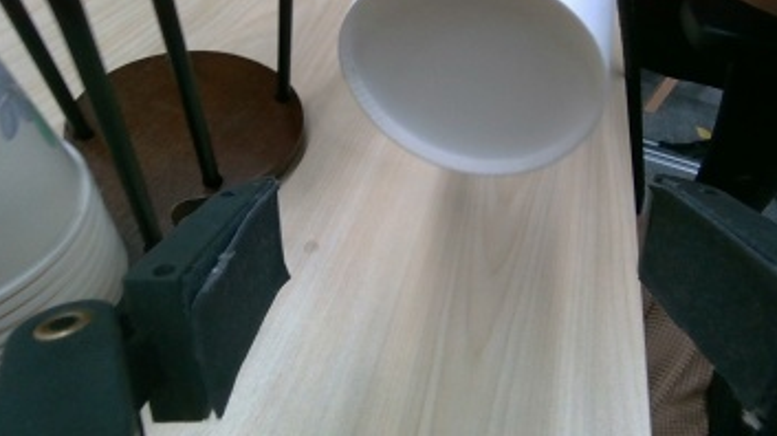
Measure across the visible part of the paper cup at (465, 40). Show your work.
True size ≈ 5.2 cm
Edges: (340, 40), (610, 40)
Apparent size = 610 - 340 = 270 px
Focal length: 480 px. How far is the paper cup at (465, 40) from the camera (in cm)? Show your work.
Distance from the camera = focal length * true size / apparent size = 480 * 5.2 / 270 = 9.2 cm
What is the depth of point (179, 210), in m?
0.199
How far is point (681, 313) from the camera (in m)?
0.085
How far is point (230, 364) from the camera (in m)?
0.075
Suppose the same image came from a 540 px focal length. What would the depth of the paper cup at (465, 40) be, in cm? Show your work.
Distance from the camera = focal length * true size / apparent size = 540 * 5.2 / 270 = 10.4 cm
